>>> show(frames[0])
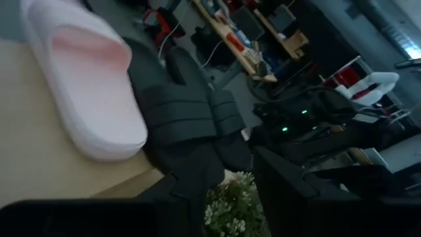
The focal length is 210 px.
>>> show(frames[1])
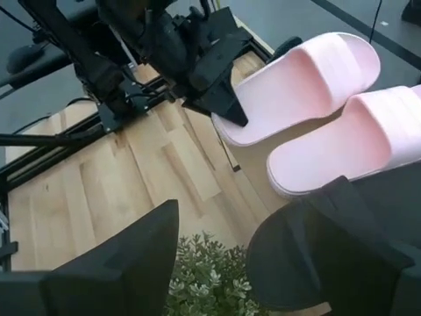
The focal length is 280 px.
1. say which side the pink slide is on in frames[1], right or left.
right
